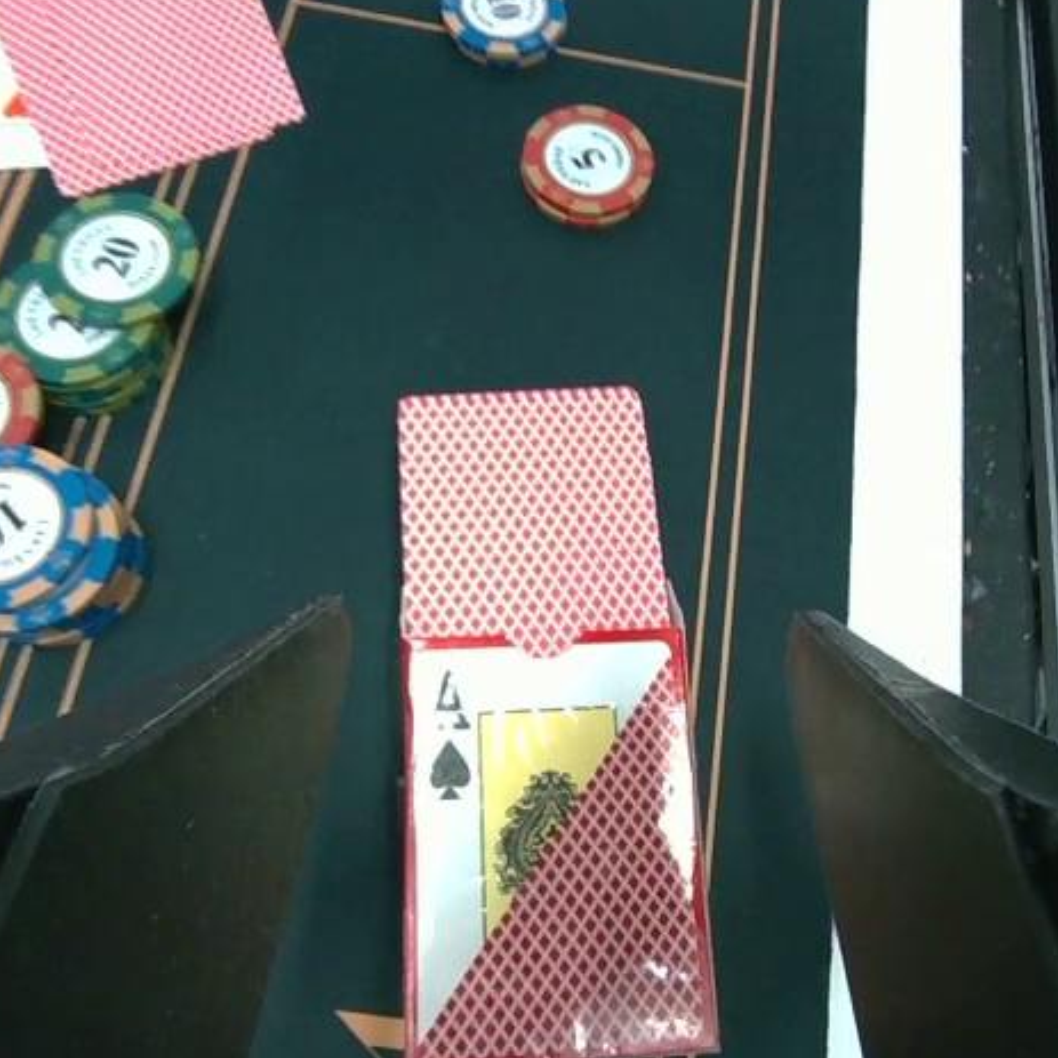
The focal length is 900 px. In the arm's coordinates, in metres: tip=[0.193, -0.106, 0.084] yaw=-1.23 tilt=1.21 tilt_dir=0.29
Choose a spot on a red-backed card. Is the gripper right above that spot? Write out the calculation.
Red-backed card: pixel (558, 915)
Spot straight below the gripper: (541, 682)
Error right in the image ≈ 0.005 m
Error up in the image ≈ -0.049 m
Image right, in the arm's axes = (cos(yaw), sin(yaw)) = (cos(-1.23), sin(-1.23)) = (0.334, -0.942)
Image up, in the arm's axes = (-sin(yaw), cos(yaw)) = (0.942, 0.334)
Move = error right × image right + error up × image up = 0.005 × (0.334, -0.942) + (-0.049) × (0.942, 0.334) = (-0.044, -0.021) m
New position = tip + move = (0.193, -0.106) + (-0.044, -0.021) = (0.149, -0.127) m
Length of the move = √((-0.044)² + (-0.021)²) = 0.049 m
Lined up (within 0.02 m)? 0.049 ≥ 0.02, so no
